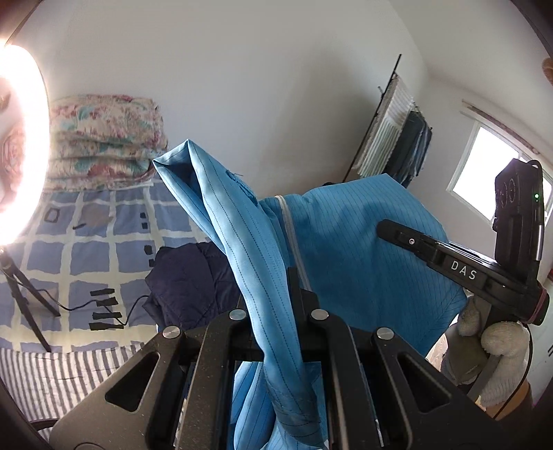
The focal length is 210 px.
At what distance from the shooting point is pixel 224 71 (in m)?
1.123

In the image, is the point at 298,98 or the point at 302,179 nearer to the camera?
the point at 298,98

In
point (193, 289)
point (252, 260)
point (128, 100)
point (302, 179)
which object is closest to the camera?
point (252, 260)

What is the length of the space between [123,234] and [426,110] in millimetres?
3503

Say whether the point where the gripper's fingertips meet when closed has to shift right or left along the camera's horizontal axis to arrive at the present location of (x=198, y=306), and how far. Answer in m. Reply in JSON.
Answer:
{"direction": "left", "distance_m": 0.107}

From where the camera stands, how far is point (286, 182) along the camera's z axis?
1956 millimetres

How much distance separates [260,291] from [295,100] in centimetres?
171.6

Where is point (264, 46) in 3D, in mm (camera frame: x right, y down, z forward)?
(-81, -1209, 1138)

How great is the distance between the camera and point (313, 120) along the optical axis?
1.682 metres

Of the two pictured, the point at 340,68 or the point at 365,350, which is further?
the point at 340,68

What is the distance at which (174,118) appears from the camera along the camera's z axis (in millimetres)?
1139

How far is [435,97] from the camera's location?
2.033m

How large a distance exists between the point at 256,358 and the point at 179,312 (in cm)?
22.3

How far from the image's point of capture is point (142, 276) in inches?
17.96

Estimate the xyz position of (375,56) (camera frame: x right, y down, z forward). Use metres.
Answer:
(0.988, -1.636, 1.504)

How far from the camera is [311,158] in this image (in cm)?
193.2

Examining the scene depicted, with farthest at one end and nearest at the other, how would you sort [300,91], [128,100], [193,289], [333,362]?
[300,91], [128,100], [193,289], [333,362]

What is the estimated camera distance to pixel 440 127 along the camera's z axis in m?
2.188

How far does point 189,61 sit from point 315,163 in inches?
56.51

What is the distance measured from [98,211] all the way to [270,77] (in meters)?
1.362

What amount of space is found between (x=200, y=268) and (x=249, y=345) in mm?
283

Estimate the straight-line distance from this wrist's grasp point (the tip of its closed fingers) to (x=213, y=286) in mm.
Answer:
213

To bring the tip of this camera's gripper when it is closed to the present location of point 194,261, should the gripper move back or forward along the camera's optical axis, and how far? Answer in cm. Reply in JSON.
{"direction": "forward", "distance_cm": 20.2}

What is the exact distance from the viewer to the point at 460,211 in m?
2.335

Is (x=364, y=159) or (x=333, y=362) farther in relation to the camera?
(x=364, y=159)

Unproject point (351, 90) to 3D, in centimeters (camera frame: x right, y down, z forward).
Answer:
(70.7, -121.8, 166.0)

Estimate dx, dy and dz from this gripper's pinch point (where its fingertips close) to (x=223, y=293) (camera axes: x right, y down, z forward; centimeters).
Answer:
(-8.1, 7.8, 17.6)
